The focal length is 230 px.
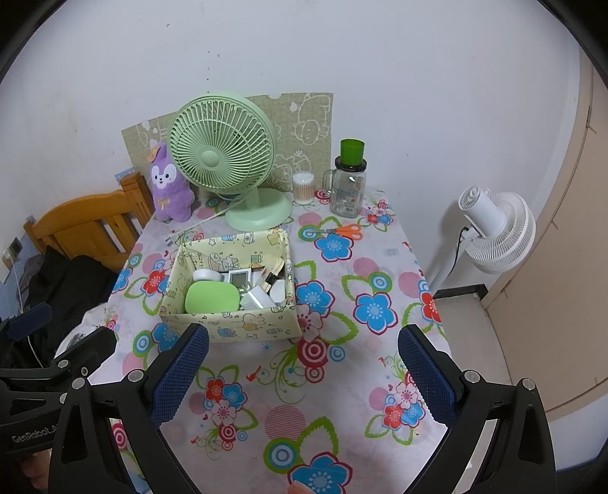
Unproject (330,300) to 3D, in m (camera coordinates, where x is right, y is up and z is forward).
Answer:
(0.050, -0.072, 0.408)

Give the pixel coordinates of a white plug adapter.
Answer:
[255, 298]

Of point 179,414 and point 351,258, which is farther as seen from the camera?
point 351,258

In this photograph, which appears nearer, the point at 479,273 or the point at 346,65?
the point at 346,65

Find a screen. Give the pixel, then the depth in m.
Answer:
(240, 278), 0.412 m

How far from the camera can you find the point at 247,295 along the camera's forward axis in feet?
1.10

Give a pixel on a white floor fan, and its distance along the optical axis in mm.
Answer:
(498, 231), 525 mm

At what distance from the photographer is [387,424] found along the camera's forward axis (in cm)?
25.9

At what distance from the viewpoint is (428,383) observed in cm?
7.4

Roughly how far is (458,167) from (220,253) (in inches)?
29.37

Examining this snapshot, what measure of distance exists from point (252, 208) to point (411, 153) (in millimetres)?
476

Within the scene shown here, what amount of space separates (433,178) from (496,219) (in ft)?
0.81

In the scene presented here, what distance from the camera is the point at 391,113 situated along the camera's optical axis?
1.617ft

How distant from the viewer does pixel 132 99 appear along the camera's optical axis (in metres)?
0.39

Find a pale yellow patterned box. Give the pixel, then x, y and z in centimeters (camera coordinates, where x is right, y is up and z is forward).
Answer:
(236, 323), at (-8.9, -8.5, 29.8)

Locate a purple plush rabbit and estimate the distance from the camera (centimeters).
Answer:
(169, 182), 51.1 centimeters

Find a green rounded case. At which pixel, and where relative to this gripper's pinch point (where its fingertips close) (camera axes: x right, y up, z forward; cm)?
[212, 296], offset (-14.8, -2.4, 23.0)

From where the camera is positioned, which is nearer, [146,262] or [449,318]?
[146,262]

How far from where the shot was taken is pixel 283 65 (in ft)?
1.32

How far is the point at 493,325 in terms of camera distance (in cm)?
102.9

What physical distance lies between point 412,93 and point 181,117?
546 mm

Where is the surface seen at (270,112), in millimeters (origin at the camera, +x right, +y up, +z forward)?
(-79, 364, 490)

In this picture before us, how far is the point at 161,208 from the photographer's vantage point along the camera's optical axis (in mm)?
547
